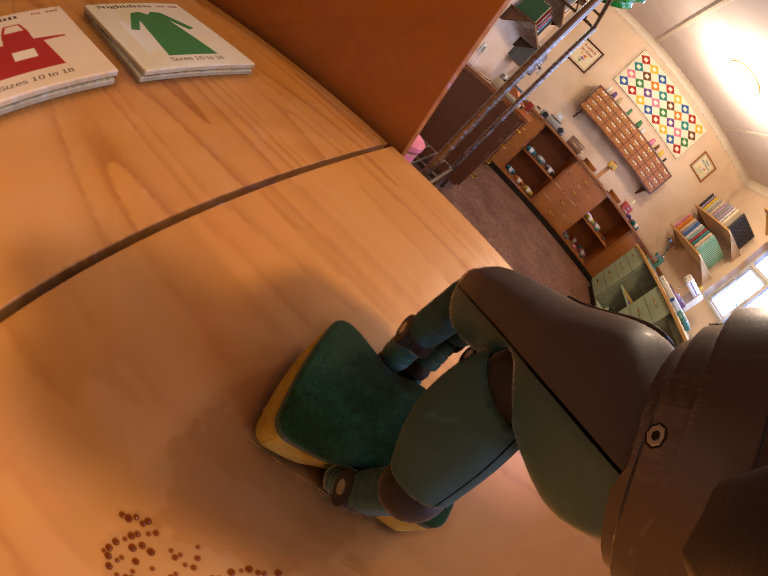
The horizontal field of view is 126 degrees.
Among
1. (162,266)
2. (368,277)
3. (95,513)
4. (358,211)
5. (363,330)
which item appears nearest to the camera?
(95,513)

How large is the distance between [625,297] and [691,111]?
247.5cm

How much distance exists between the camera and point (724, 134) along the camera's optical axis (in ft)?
7.698

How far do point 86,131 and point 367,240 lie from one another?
0.227 meters

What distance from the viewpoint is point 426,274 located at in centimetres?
28.7

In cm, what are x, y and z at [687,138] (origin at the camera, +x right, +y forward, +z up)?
(351.7, 267.7, 173.3)

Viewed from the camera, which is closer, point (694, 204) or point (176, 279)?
point (176, 279)

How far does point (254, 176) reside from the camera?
232 millimetres

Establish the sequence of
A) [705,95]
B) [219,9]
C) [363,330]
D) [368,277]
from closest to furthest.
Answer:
[363,330] < [368,277] < [219,9] < [705,95]

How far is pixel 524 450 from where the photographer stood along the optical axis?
0.065 m

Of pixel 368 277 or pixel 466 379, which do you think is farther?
pixel 368 277

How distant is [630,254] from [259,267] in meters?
3.959

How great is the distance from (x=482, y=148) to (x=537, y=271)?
111.9cm

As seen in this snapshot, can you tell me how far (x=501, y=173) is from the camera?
3.620m

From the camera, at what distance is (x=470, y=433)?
0.075m

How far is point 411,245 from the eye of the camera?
299 millimetres

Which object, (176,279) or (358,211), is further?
(358,211)

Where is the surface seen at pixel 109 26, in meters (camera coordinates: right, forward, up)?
(-0.274, 0.198, 0.261)

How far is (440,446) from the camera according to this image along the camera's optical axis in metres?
0.079

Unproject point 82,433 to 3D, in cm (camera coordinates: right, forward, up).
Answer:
(-11.6, 9.0, -5.6)

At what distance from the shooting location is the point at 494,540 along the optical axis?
172 millimetres

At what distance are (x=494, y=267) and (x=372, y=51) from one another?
1.210ft

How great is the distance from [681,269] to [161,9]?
177.74 inches
